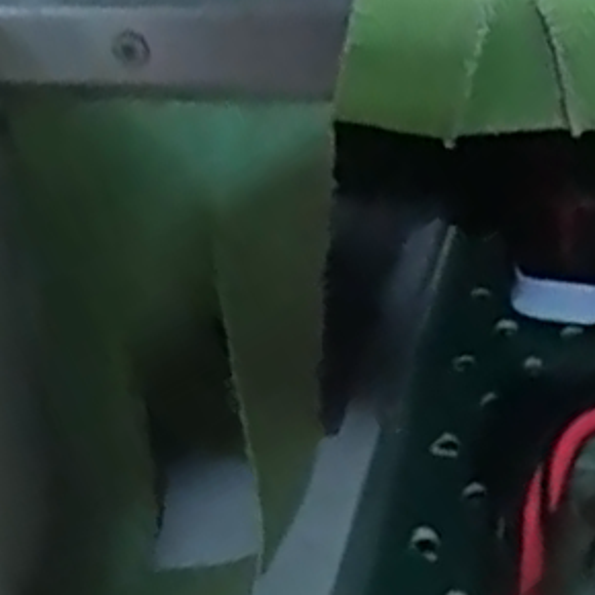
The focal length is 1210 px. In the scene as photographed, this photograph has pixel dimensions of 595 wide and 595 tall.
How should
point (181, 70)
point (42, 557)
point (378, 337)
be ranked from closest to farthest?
point (181, 70)
point (42, 557)
point (378, 337)

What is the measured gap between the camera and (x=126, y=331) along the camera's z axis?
1.439 feet

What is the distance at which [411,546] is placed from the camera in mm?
510

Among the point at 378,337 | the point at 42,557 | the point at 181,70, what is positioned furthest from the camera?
the point at 378,337

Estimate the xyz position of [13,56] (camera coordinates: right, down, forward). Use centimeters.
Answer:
(-8.7, -7.4, 37.4)

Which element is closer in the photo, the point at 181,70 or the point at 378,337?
the point at 181,70

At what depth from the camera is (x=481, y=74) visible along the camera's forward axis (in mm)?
322

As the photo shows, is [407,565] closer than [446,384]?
Yes

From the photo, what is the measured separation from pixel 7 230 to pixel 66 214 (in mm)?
21

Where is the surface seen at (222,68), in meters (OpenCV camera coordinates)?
(-0.023, -0.072, 0.378)

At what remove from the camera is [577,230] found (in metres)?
0.61

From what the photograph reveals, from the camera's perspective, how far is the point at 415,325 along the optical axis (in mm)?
602

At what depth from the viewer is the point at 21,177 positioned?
385 millimetres

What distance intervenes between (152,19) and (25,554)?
234mm

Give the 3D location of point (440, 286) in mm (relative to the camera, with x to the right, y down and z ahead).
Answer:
(75, -6, 635)

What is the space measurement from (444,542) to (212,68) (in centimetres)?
23.9

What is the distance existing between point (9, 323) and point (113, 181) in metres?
0.08

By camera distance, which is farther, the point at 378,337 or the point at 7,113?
the point at 378,337

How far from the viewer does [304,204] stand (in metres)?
0.37

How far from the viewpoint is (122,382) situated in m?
0.46

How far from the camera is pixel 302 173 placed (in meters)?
0.36

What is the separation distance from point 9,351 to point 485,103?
0.672 ft

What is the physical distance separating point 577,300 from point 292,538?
0.837 feet
